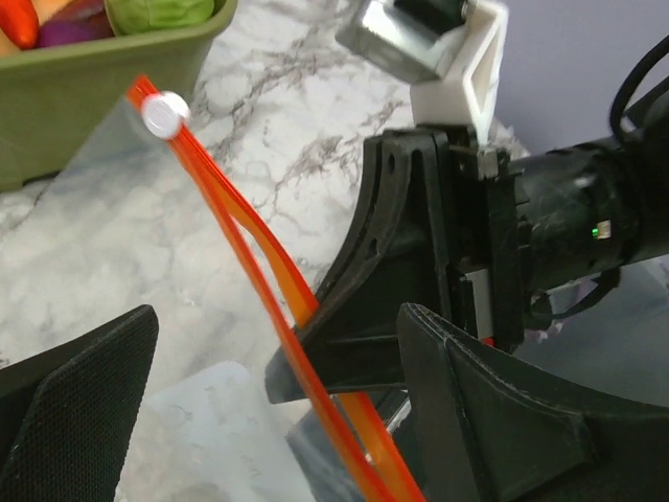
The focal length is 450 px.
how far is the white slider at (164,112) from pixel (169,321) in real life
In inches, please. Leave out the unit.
11.0

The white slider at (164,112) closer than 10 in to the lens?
Yes

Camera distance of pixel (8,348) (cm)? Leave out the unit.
33.1

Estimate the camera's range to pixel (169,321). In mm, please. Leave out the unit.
395

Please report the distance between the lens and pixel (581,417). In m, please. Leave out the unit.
0.059

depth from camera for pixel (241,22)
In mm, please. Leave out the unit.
603

